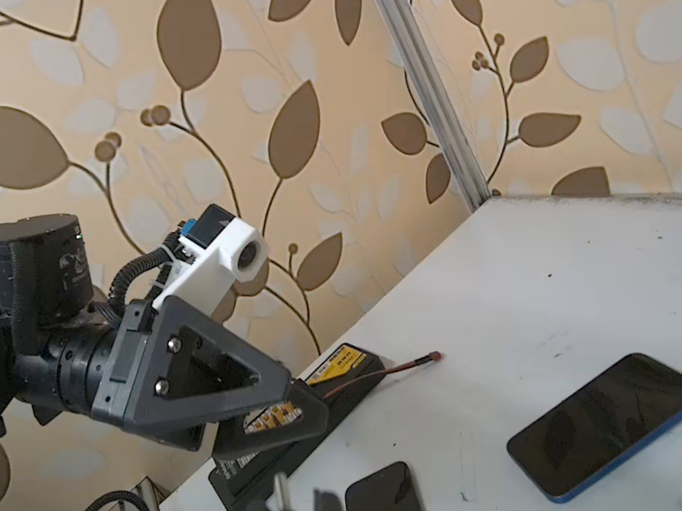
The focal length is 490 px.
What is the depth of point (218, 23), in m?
0.715
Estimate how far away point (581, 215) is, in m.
0.661
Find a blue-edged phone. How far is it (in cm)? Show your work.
Position in the image: (642, 396)
Endpoints: (529, 476), (676, 371)
Size in pixels = sqrt((676 - 529)^2 + (476 - 371)^2) = 181 px
Actual size ≈ 14.7 cm
Depth = focal length * actual size / size in pixels = 490 * 14.7 / 181 = 39.8 cm
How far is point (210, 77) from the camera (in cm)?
71.9
